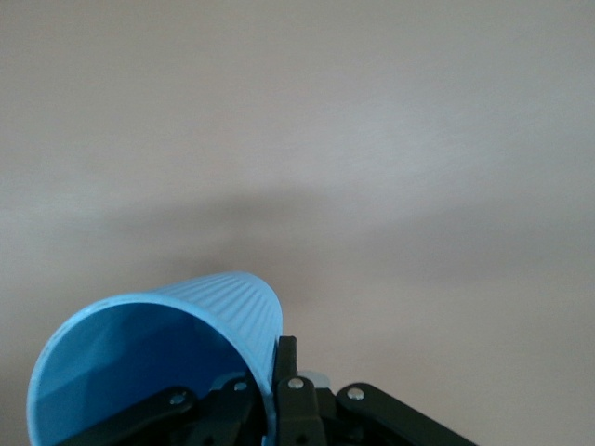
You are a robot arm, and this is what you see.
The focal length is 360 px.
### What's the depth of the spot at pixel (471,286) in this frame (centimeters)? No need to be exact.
Approximately 37 centimeters.

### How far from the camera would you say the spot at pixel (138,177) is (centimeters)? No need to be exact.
36 centimeters, roughly.

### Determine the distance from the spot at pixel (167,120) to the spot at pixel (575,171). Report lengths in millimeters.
I get 406 millimeters.

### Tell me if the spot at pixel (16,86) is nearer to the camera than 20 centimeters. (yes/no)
no

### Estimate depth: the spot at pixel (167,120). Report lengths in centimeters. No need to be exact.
Somewhere near 36 centimeters.

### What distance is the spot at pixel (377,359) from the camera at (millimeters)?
Roughly 381 millimeters.

